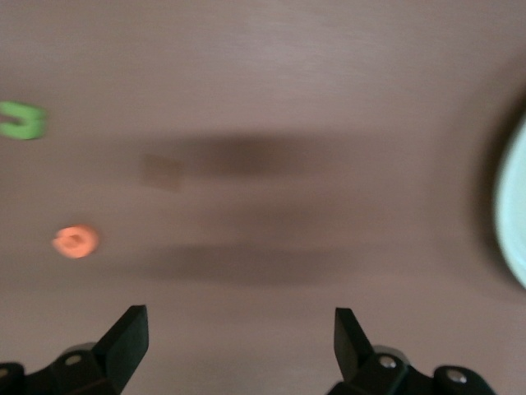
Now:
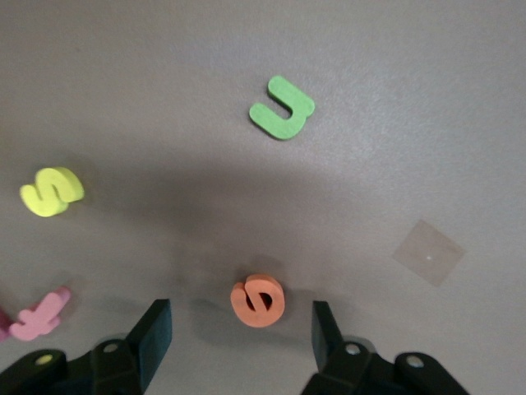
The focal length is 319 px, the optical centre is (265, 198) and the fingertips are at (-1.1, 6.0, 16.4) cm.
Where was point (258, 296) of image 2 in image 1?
[70, 238]
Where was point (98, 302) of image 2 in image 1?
out of view
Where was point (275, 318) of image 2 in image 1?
[88, 248]
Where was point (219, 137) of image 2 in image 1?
out of view
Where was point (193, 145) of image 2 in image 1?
out of view
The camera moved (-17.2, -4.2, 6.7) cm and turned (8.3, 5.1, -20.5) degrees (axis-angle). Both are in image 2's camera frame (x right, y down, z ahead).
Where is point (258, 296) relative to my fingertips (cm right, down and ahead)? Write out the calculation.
Match in image 1: (70, 238)
Lens distortion: small
Without the rotation = (70, 238) rotated by (-8.3, -5.1, 20.5) degrees = (16, 206)
Parallax in x = 16 - 258 = -242 px
Pixels from centre = 16 - 265 = -249 px
Depth = (focal length * move right - pixels from centre * move ahead) / parallax = (319 * (-17.2) - (-249) * 6.7) / (-242) = (-5486.8 - (-1668.3)) / (-242) = -3818.5 / (-242) = 15.8 cm
Right of the camera = (x - centre x) * depth / focal length = (258 - 265) * 15.8 / 319 = -0.3 cm
Down from the camera = (y - centre y) * depth / focal length = (296 - 198) * 15.8 / 319 = 4.9 cm
From the fingertips = (right, down, depth) - fingertips = (-0.3, 4.9, 15.8) - (-1.1, 6.0, 16.4) = (0.8, -1.1, -0.6) cm
Between the fingers? maybe
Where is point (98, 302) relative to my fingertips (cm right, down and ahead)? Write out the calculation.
Match in image 1: out of view, so can't triangulate
Estimated depth ≈ 16.7 cm
Right of the camera = (x - centre x) * depth / focal length = (98 - 265) * 16.7 / 319 = -8.7 cm
Down from the camera = (y - centre y) * depth / focal length = (302 - 198) * 16.7 / 319 = 5.4 cm
From the fingertips = (right, down, depth) - fingertips = (-8.7, 5.4, 16.7) - (-1.1, 6.0, 16.4) = (-7.6, -0.6, 0.3) cm
Between the fingers? no
